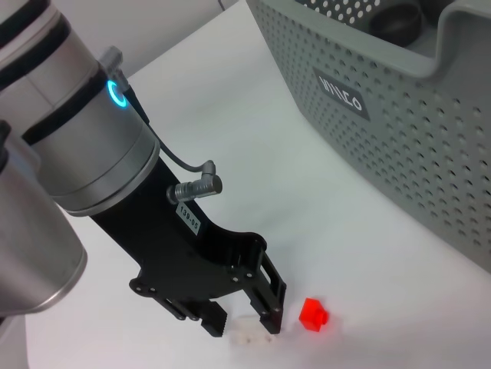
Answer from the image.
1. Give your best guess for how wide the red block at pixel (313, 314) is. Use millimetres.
18 millimetres.
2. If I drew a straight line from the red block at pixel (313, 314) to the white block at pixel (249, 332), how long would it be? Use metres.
0.052 metres.
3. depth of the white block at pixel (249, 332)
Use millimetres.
323 millimetres.
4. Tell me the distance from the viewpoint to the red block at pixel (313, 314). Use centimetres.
29.8 centimetres.
